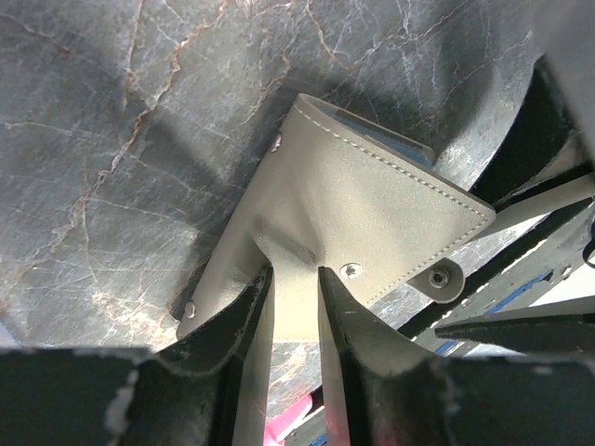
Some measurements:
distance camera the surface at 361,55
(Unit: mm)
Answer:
It's about 124 millimeters away.
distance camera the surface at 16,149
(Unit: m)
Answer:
0.10 meters or so.
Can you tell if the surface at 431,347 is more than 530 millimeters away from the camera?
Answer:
no
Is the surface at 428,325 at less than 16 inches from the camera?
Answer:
yes
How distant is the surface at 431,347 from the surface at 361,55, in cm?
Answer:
It comes to 28 centimeters.
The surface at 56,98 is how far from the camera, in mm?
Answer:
Looks like 93 millimeters.
